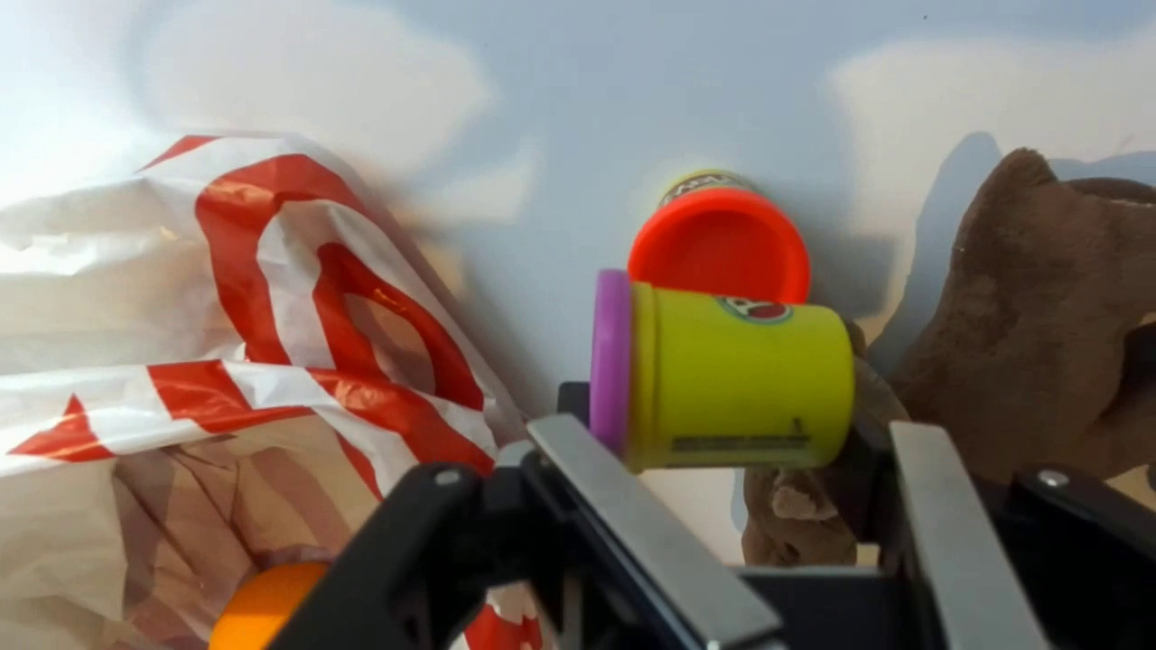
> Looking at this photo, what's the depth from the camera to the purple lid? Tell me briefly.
Looks like 5 inches.
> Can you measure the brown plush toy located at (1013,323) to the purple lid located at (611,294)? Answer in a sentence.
It's about 5 inches.
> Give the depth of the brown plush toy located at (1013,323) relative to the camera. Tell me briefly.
8 inches or so.
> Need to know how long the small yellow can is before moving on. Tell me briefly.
About 2 inches, I think.
